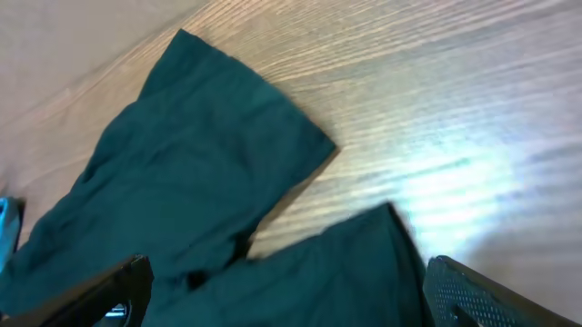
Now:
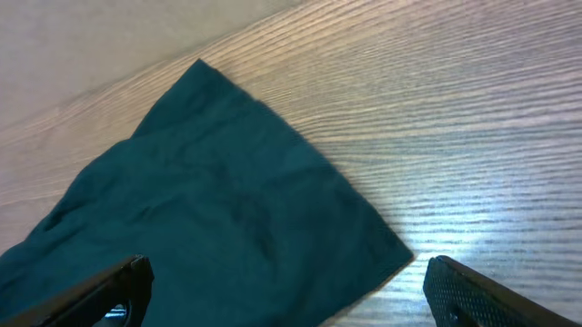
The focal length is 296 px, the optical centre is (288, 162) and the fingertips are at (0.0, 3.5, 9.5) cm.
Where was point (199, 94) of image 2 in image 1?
[184, 58]
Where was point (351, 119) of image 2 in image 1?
[298, 61]
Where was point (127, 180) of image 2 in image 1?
[140, 133]
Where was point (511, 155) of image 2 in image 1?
[400, 70]
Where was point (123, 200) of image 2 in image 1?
[139, 149]
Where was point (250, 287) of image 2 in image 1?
[235, 189]
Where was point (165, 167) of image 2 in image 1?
[167, 119]
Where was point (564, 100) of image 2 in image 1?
[433, 26]
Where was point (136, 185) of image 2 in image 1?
[148, 136]
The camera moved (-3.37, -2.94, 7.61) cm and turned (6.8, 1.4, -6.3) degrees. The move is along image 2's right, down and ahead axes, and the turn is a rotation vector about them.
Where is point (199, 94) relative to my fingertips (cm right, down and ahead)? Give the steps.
Same point in image 1: (184, 58)
Lens distortion: small
Corrected for the turn = (184, 58) rotated by (-6.8, -1.4, 6.3) degrees = (190, 85)
Shift in x = 190 - 199 = -9 px, too small to triangulate
Estimated depth ~ 27.6 cm
Right of the camera = (x - centre x) * depth / focal length = (199 - 288) * 27.6 / 296 = -8.3 cm
Down from the camera = (y - centre y) * depth / focal length = (94 - 162) * 27.6 / 296 = -6.3 cm
Offset = (right, down, depth) - fingertips = (-8.3, -6.3, 27.6) - (0.0, 3.5, 9.5) = (-8.3, -9.8, 18.1) cm
Would closing now pinch that exact spot? no
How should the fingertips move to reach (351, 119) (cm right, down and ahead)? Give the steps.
Same point in image 1: (298, 61)
Lens distortion: small
Corrected for the turn = (298, 61) rotated by (-6.8, -1.4, 6.3) degrees = (299, 100)
Shift in x = 299 - 351 = -52 px
Pixels from centre = 299 - 288 = 11 px
Depth = (focal length * move right - pixels from centre * move ahead) / shift = (296 * (-3.37) - 11 * 7.61) / (-52) = (-997.52 - 83.71) / (-52) = -1081.23 / (-52) = 20.8 cm
Right of the camera = (x - centre x) * depth / focal length = (351 - 288) * 20.8 / 296 = 4.4 cm
Down from the camera = (y - centre y) * depth / focal length = (119 - 162) * 20.8 / 296 = -3.0 cm
Offset = (right, down, depth) - fingertips = (4.4, -3.0, 20.8) - (0.0, 3.5, 9.5) = (4.4, -6.5, 11.3) cm
Would closing now pinch that exact spot? no
